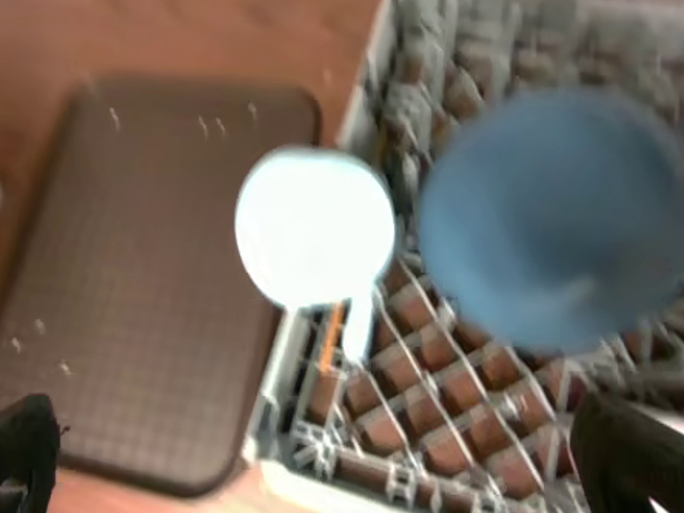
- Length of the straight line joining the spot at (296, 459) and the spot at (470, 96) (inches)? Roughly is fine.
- 15 in
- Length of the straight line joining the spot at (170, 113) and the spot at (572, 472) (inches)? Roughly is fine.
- 20 in
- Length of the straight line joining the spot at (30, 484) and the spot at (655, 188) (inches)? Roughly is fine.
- 14 in
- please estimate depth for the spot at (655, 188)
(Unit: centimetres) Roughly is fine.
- 31 cm
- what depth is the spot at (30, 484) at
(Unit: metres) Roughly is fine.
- 0.08 m
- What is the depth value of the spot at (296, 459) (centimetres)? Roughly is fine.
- 42 cm
